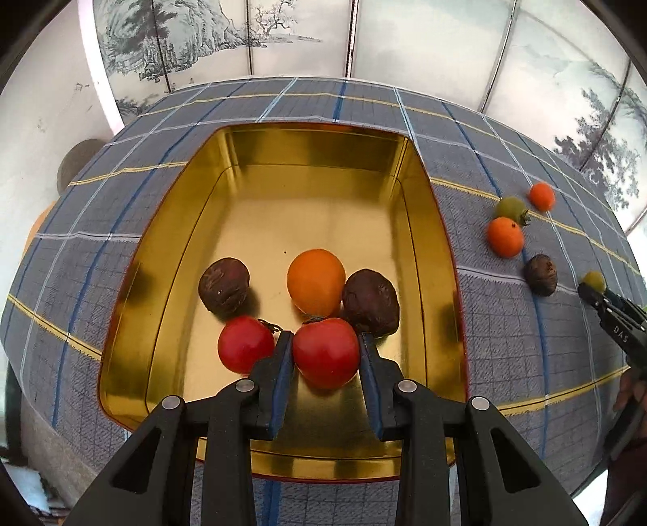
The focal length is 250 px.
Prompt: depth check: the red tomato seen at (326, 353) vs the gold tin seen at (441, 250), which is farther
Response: The gold tin

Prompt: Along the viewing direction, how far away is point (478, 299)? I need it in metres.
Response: 0.162 m

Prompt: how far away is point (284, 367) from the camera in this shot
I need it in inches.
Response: 3.6 in

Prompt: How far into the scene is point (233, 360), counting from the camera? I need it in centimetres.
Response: 11.5 cm

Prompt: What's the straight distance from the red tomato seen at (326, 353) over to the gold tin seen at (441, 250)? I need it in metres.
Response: 0.087 m

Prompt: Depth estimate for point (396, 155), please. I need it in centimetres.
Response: 19.8 cm

